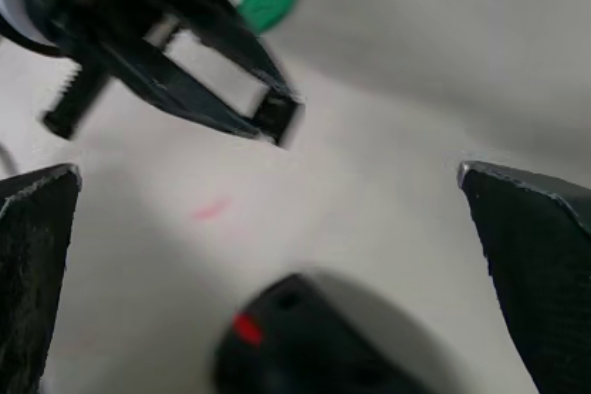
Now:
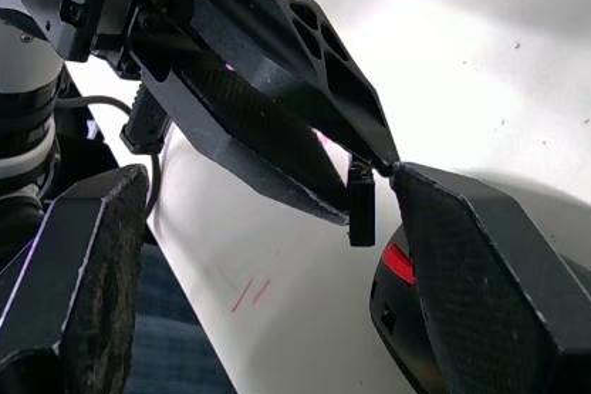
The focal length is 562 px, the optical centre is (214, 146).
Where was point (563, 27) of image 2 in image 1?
[410, 166]
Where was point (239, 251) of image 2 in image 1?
[95, 302]
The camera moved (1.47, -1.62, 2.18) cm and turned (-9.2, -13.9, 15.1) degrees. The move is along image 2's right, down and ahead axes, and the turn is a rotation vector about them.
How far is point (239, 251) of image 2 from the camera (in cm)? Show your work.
In image 1: (95, 302)
Lens distortion: small
Without the rotation = (95, 302) rotated by (9.2, 13.9, -15.1) degrees = (264, 214)
Disparity in y = 214 - 251 = -37 px
Pixels from centre = 214 - 146 = 68 px
Depth = (focal length * move down - pixels from centre * move ahead) / disparity = (562 * (-1.62) - 68 * 2.18) / (-37) = (-910.44 - 148.24) / (-37) = -1058.68 / (-37) = 28.6 cm
